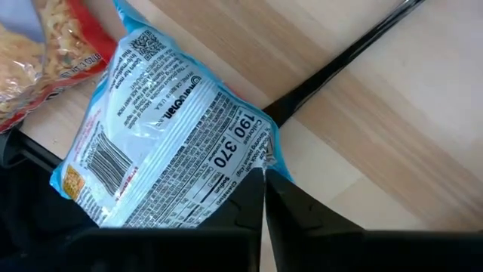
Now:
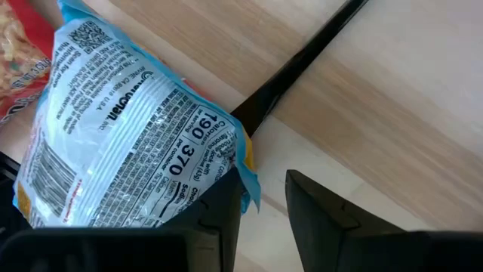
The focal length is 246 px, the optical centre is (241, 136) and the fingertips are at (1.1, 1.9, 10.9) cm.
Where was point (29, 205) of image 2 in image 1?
[82, 185]
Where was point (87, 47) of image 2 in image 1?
[146, 54]
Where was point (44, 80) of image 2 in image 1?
[88, 72]
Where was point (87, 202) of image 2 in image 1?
[141, 186]
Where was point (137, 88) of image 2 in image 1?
[190, 92]
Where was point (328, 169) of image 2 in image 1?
[335, 164]
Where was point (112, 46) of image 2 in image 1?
[166, 53]
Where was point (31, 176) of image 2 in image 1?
[85, 161]
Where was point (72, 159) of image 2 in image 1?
[130, 149]
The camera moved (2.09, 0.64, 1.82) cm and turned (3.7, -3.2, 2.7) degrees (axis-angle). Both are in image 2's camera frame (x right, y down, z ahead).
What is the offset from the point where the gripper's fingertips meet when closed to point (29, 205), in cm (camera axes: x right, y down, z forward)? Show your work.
Match in image 1: (82, 185)
Lens distortion: small
Without the rotation = (82, 185) rotated by (-3.7, 3.2, -2.7) degrees = (101, 207)
Disparity in x = 101 - 29 = 72 px
Pixels from centre = 101 - 241 = -140 px
Depth = (focal length * move right - pixels from centre * move ahead) / disparity = (246 * 2.09 - (-140) * 1.82) / 72 = (514.14 - (-254.8)) / 72 = 768.94 / 72 = 10.7 cm
Right of the camera = (x - centre x) * depth / focal length = (29 - 241) * 10.7 / 246 = -9.2 cm
Down from the camera = (y - centre y) * depth / focal length = (205 - 136) * 10.7 / 246 = 3.0 cm
From the fingertips = (right, down, depth) - fingertips = (-9.2, 3.0, 10.7) - (1.1, 1.9, 10.9) = (-10.3, 1.1, -0.2) cm
Between the fingers? no
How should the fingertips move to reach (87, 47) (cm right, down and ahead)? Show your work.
Match in image 1: (146, 54)
Lens distortion: small
Without the rotation = (146, 54) rotated by (-3.7, 3.2, -2.7) degrees = (160, 77)
Disparity in x = 160 - 87 = 73 px
Pixels from centre = 160 - 241 = -81 px
Depth = (focal length * move right - pixels from centre * move ahead) / disparity = (246 * 2.09 - (-81) * 1.82) / 73 = (514.14 - (-147.42)) / 73 = 661.56 / 73 = 9.1 cm
Right of the camera = (x - centre x) * depth / focal length = (87 - 241) * 9.1 / 246 = -5.7 cm
Down from the camera = (y - centre y) * depth / focal length = (47 - 136) * 9.1 / 246 = -3.3 cm
From the fingertips = (right, down, depth) - fingertips = (-5.7, -3.3, 9.1) - (1.1, 1.9, 10.9) = (-6.8, -5.2, -1.8) cm
Between the fingers? no
